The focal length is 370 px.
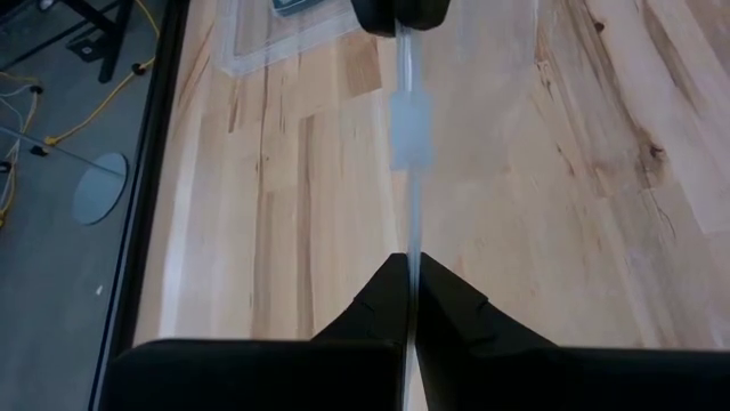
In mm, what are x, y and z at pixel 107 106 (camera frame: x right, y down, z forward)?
(-1579, -624, 2216)

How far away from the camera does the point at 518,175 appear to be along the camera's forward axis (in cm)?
25.5

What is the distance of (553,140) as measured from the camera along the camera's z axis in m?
0.253

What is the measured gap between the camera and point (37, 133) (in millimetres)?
2466

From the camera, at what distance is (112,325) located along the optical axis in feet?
1.144

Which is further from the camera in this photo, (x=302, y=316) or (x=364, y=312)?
(x=302, y=316)

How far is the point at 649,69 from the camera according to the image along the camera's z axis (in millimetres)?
243

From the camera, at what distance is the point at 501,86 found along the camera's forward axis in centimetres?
28.3

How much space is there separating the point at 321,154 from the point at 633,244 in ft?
0.792

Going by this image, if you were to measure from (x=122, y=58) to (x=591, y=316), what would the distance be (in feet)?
9.645

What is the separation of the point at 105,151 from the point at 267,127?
2.173m

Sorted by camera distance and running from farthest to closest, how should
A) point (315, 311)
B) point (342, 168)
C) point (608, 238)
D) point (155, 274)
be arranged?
point (155, 274) > point (342, 168) > point (315, 311) > point (608, 238)

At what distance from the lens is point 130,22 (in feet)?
8.175

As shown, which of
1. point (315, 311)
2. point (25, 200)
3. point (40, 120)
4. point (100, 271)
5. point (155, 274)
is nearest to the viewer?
point (315, 311)

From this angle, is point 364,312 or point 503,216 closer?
point 364,312

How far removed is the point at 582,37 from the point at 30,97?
3696 mm

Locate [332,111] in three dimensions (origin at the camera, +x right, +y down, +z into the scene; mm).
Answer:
(-34, -92, 346)

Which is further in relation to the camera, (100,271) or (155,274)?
(100,271)

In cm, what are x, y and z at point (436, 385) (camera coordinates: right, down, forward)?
(1.5, 3.8, 8.1)

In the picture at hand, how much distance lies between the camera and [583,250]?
0.224m

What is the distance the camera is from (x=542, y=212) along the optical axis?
0.241m

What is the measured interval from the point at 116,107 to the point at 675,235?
2645 millimetres

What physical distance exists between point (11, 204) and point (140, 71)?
1.154m
